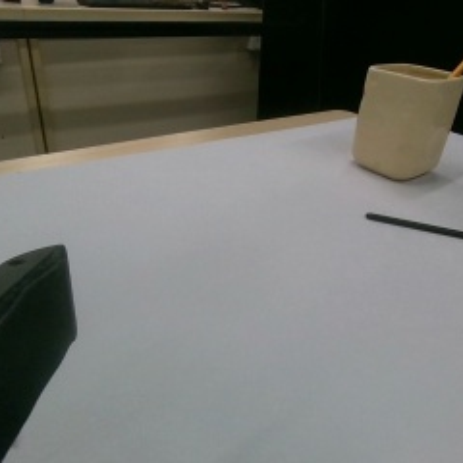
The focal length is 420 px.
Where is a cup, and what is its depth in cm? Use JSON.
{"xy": [411, 95], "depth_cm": 41.9}
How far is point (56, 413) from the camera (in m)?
0.197
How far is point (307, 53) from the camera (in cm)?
135.1
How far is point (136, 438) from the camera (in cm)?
18.9
